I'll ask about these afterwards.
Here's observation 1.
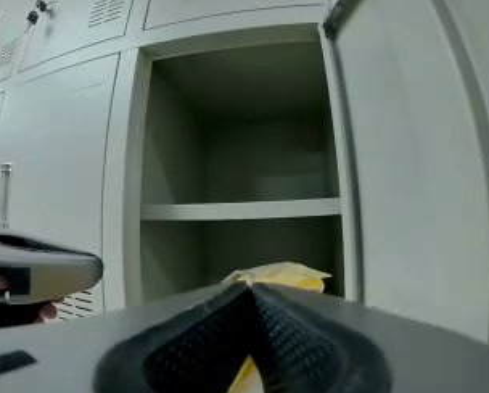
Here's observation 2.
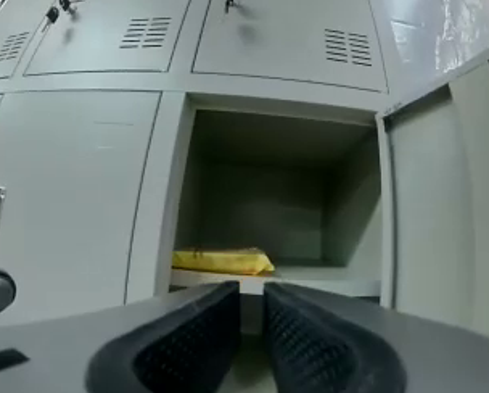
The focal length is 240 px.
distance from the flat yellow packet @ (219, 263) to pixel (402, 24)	454 mm
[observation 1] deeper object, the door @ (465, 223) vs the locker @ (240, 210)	the locker
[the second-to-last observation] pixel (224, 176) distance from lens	655 mm
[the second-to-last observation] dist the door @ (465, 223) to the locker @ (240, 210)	229 mm
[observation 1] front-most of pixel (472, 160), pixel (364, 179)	pixel (472, 160)
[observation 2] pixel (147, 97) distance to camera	265 mm
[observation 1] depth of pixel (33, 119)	298 mm
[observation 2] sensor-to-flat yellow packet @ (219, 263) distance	301 mm
